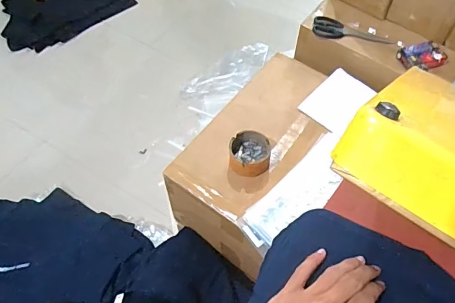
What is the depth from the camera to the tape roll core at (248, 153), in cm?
77.5
